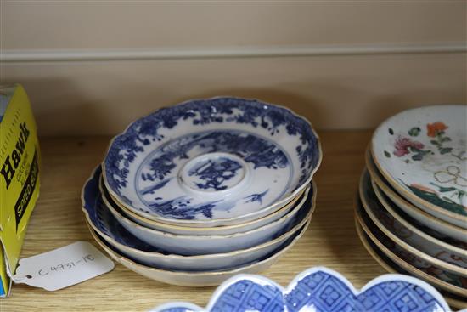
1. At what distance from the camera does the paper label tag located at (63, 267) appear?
51.6 centimeters
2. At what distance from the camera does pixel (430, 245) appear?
47.1 centimeters
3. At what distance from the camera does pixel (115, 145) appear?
54.3 centimeters
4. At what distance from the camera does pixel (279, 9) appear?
57.4 centimeters
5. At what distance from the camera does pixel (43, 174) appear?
59.6 centimeters
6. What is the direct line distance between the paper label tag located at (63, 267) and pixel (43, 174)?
10.1 centimeters
